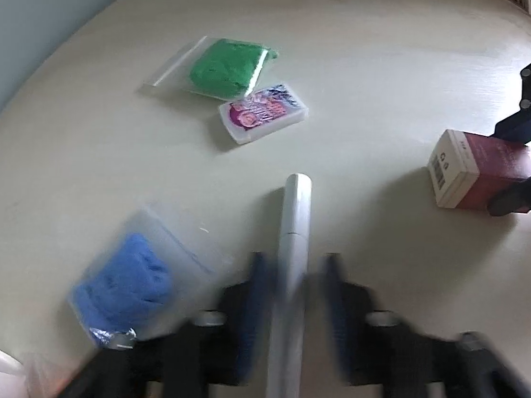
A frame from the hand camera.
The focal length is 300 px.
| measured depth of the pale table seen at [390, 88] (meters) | 0.177 |
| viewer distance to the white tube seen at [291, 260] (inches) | 4.7 |
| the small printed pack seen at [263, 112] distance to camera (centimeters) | 15.8 |
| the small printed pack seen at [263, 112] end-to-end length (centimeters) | 4.6 |
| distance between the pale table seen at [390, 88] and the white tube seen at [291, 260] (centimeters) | 12.9 |
